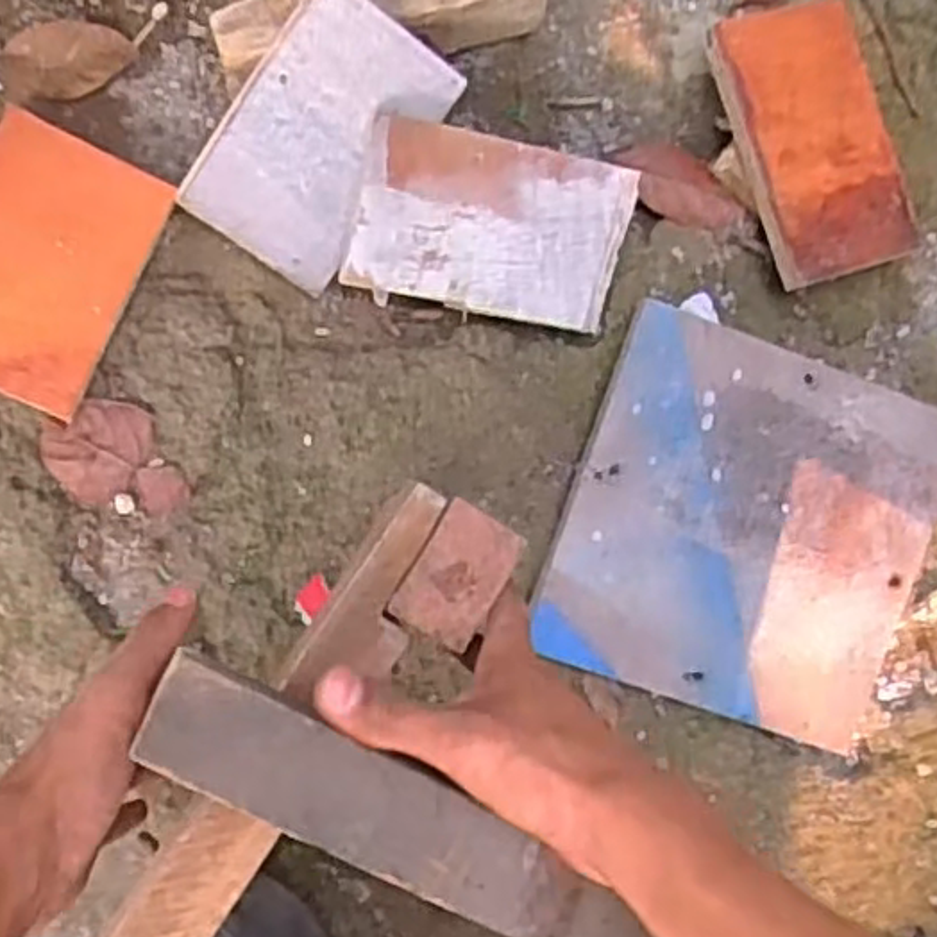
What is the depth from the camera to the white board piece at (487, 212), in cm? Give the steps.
Opposite edges: (358, 198), (617, 258)
Physical size across the view ≈ 17.4 cm
Size in pixels = √((617 − 358)² + (258 − 198)²) = 266 px
Focal length ≈ 1070 px
Distance = focal length × physical size ÷ size in pixels = 1070 × 17.4 ÷ 266 = 70.0 cm
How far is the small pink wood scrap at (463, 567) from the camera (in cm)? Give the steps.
Opposite edges: (494, 517), (423, 634)
Physical size across the view ≈ 6.1 cm
Size in pixels = √((494 − 423)² + (634 − 517)²) = 137 px
Distance = focal length × physical size ÷ size in pixels = 1070 × 6.1 ÷ 137 = 47.6 cm
